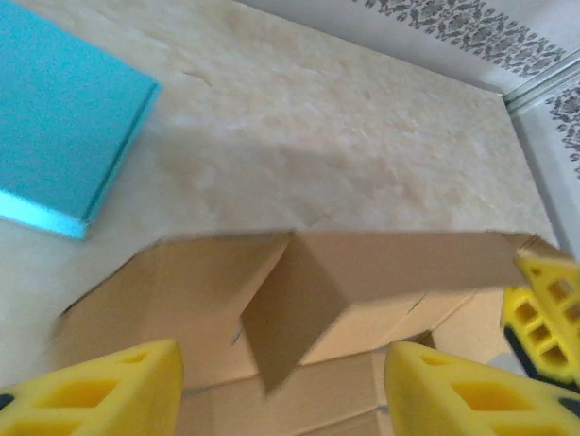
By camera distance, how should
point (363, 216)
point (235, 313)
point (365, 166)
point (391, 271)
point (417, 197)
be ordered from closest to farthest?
point (391, 271)
point (235, 313)
point (363, 216)
point (365, 166)
point (417, 197)

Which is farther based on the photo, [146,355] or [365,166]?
[365,166]

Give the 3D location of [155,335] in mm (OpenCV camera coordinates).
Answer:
(-63, 55, 170)

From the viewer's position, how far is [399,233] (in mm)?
187

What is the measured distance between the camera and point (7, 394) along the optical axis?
6.3 cm

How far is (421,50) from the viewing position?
577mm

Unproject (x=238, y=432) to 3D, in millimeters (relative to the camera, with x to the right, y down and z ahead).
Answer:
(-35, 146, 249)

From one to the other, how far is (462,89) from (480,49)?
63 millimetres

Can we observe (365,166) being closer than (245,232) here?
No

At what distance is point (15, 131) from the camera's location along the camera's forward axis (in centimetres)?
22.1

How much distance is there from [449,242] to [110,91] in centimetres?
24.5

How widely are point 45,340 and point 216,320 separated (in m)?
0.12

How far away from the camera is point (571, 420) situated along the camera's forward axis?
0.06 m

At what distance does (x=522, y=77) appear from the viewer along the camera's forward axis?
2.276 ft

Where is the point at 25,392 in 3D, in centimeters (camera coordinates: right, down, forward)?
(-4.7, 3.1, 6.4)

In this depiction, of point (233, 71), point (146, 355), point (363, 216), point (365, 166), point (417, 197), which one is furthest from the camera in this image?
point (417, 197)

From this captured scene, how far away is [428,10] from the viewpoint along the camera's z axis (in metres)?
0.51

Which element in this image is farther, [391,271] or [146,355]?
[391,271]

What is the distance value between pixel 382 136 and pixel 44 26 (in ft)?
1.16

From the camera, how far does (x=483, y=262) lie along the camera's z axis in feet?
0.63

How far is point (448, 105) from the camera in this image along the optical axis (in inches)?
22.85

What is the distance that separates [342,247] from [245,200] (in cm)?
17.9

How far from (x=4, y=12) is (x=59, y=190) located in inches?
5.12
